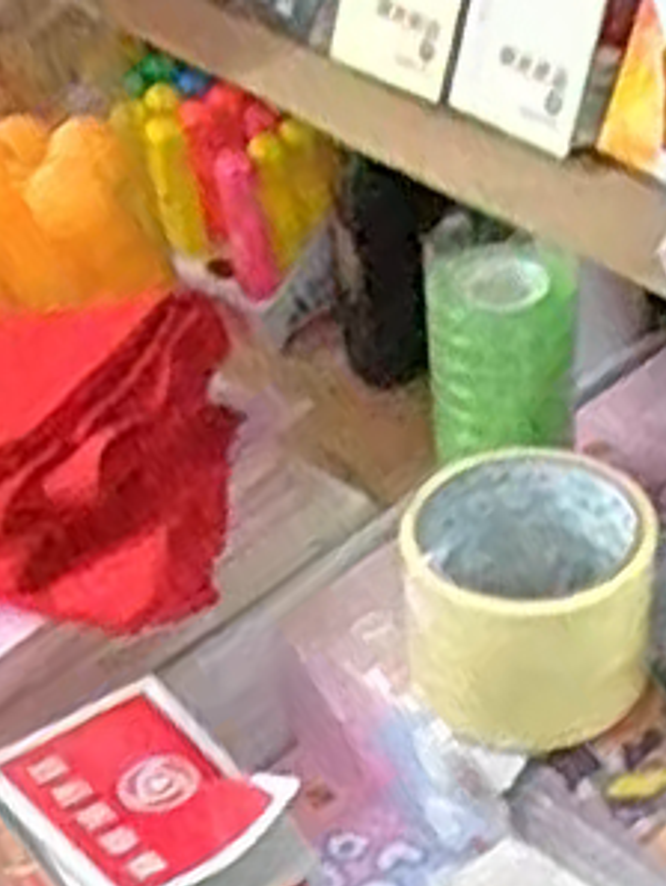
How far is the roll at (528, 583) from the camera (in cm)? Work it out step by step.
Edge pixels: (528, 447), (528, 755)
Physical span ≈ 11.3 cm
Span in the image = 755 - 447 = 308 px
Focal length ≈ 1790 px
Depth = focal length * physical span / span in the image = 1790 * 11.3 / 308 = 65.7 cm
